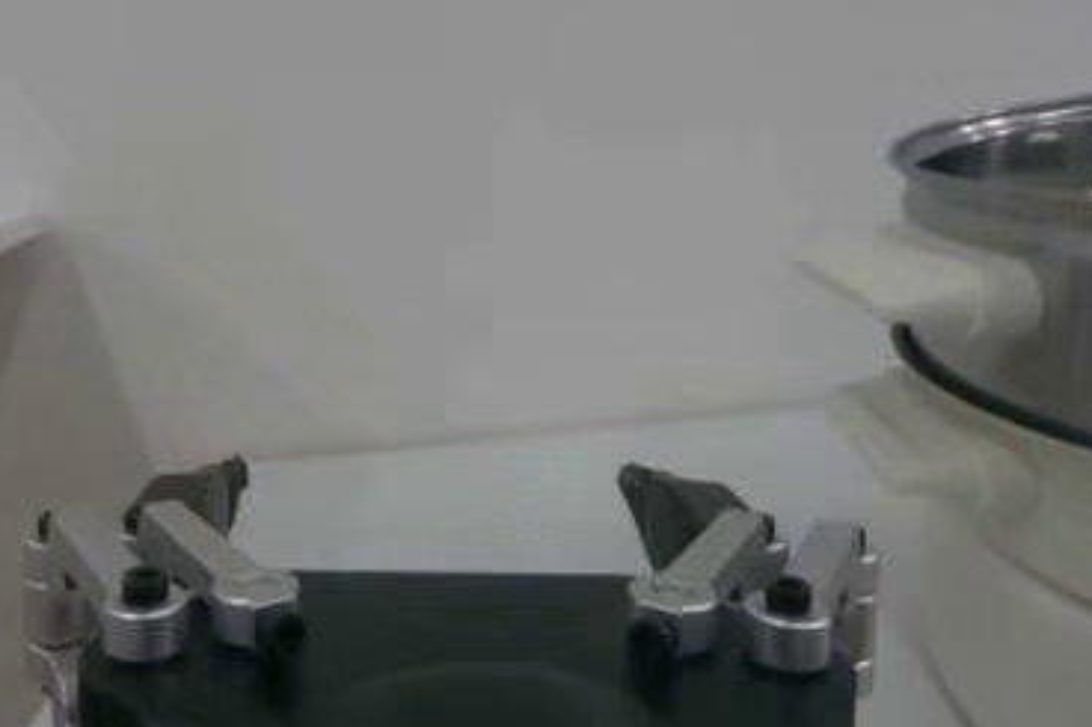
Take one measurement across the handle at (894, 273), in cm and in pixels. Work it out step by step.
True size: about 8.1 cm
Endpoints: (815, 249), (1039, 317)
Apparent size = sqrt((1039 - 815)^2 + (317 - 249)^2) = 234 px
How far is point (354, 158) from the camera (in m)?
0.681
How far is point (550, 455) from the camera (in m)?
0.653
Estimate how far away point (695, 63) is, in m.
0.649
